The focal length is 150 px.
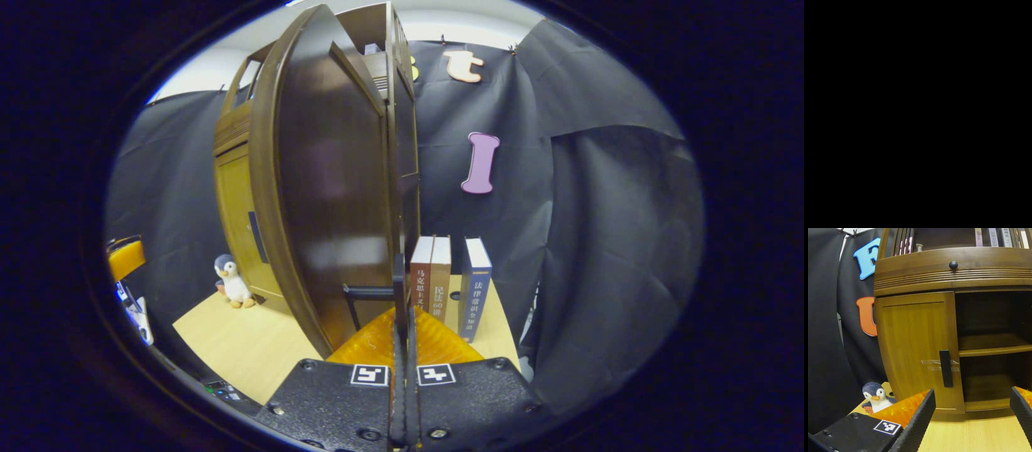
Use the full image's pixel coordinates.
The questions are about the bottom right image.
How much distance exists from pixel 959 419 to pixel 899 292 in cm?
61.1

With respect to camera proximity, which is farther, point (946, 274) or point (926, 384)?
point (926, 384)

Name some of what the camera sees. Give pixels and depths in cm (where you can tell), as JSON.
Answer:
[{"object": "dark upright handle", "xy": [946, 368], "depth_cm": 44.1}, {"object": "plush penguin", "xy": [877, 395], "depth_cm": 56.5}, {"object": "top shelf", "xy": [952, 237], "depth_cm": 66.3}, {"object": "pale wooden table", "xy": [972, 445]}, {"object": "inner shelf", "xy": [997, 344], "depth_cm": 45.9}, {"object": "shoe cabinet", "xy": [958, 309]}]

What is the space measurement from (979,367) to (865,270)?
1.02 meters

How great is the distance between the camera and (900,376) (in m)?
0.53

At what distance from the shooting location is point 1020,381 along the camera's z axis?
0.55m

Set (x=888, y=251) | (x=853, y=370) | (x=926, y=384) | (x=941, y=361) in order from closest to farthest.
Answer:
(x=941, y=361) → (x=926, y=384) → (x=888, y=251) → (x=853, y=370)

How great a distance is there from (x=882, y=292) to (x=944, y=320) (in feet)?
0.73

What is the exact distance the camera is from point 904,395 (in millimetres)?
560

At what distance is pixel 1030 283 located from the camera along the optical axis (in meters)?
0.31

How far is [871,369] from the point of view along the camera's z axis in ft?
3.46

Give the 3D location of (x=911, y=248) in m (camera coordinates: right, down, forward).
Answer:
(-0.094, -0.559, 0.702)

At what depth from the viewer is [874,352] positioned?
101.6cm

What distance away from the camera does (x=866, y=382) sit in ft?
3.60

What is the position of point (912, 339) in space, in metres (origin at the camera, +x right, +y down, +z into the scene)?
(-0.025, -0.002, 0.472)

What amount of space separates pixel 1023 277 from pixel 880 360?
3.207 feet

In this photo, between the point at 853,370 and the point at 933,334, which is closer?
the point at 933,334

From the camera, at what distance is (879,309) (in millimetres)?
475
